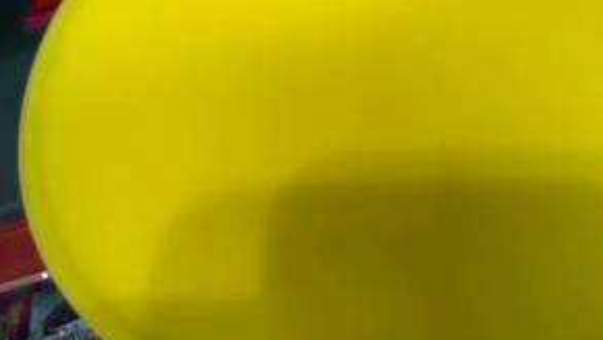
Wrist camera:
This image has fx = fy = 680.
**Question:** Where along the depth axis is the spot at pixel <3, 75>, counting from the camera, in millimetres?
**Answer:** 455

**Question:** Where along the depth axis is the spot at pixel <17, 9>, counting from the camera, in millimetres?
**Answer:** 496

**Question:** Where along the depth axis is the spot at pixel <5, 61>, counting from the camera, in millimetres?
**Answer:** 464

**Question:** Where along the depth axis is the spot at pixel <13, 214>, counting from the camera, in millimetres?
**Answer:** 368

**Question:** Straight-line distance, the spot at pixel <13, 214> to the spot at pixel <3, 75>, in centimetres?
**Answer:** 13

